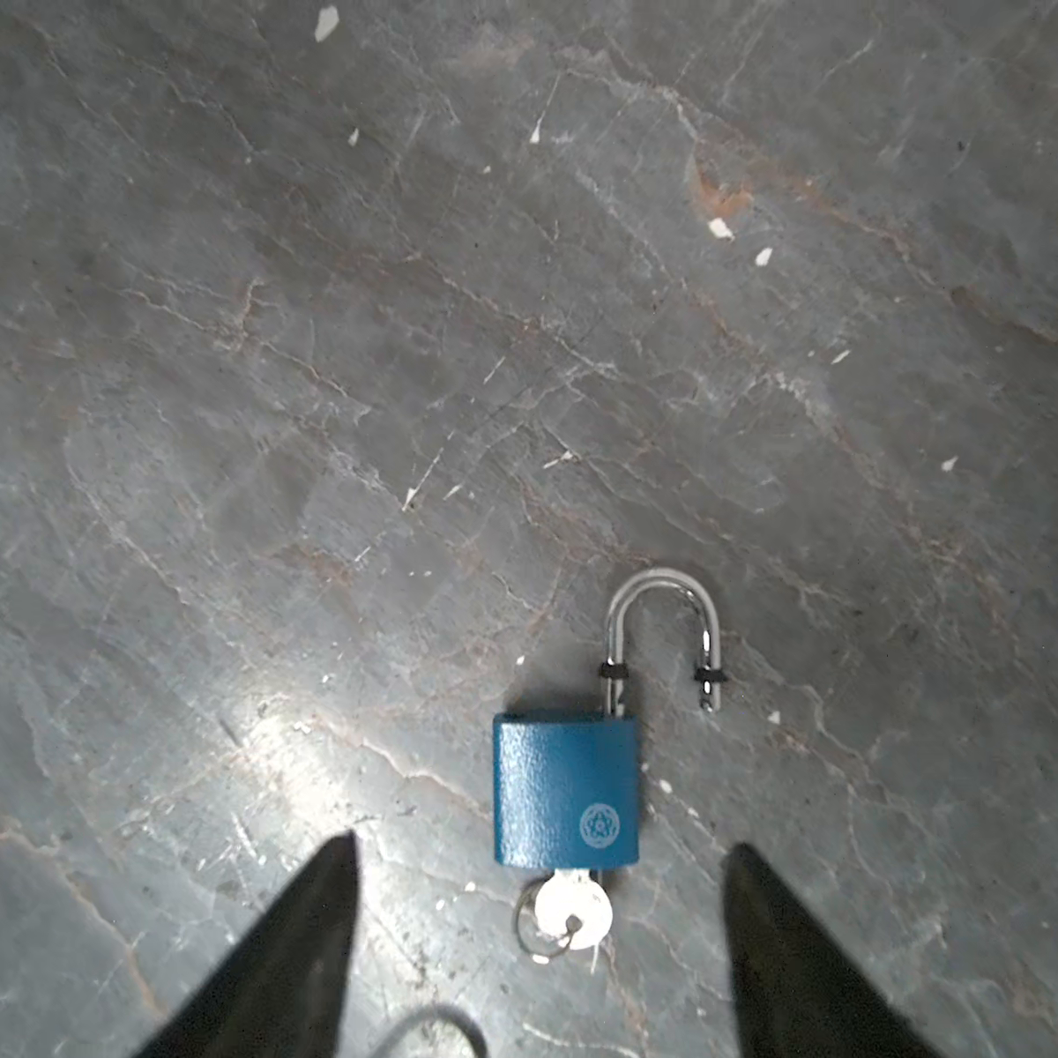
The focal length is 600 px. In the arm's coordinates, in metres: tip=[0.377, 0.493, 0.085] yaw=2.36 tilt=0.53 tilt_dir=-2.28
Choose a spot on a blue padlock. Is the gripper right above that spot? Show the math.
Blue padlock: pixel (566, 792)
Going straight down, the gripper lands at: (543, 757)
Gap right in the image ≈ 0.005 m
Gap up in the image ≈ -0.008 m
Image right, in the arm's axes = (cos(yaw), sin(yaw)) = (cos(2.36), sin(2.36)) = (-0.710, 0.704)
Image up, in the arm's axes = (-sin(yaw), cos(yaw)) = (-0.704, -0.710)
Move = gap right × image right + gap up × image up = 0.005 × (-0.710, 0.704) + (-0.008) × (-0.704, -0.710) = (0.002, 0.009) m
New position = tip + move = (0.377, 0.493) + (0.002, 0.009) = (0.379, 0.502) m
Length of the move = √(0.002² + 0.009²) = 0.009 m
Lined up (within 0.02 m)? 0.009 < 0.02, so yes
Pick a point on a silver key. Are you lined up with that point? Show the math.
Silver key: pixel (573, 911)
Going straight down, the gripper lands at: (543, 757)
Gap right in the image ≈ 0.007 m
Gap up in the image ≈ -0.038 m
Image right, in the arm's axes = (cos(yaw), sin(yaw)) = (cos(2.36), sin(2.36)) = (-0.710, 0.704)
Image up, in the arm's axes = (-sin(yaw), cos(yaw)) = (-0.704, -0.710)
Move = gap right × image right + gap up × image up = 0.007 × (-0.710, 0.704) + (-0.038) × (-0.704, -0.710) = (0.022, 0.032) m
New position = tip + move = (0.377, 0.493) + (0.022, 0.032) = (0.399, 0.525) m
Length of the move = √(0.022² + 0.032²) = 0.039 m
Lined up (within 0.02 m)? 0.039 ≥ 0.02, so no
